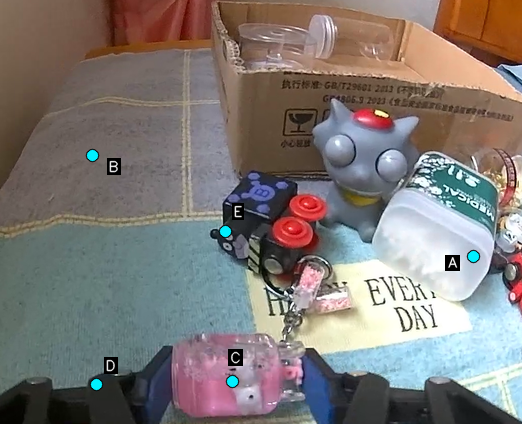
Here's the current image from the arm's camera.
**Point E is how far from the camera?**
approx. 0.197 m

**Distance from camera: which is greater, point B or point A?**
point B

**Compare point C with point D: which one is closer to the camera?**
point D

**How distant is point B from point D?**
approx. 0.211 m

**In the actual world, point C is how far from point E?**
approx. 0.093 m

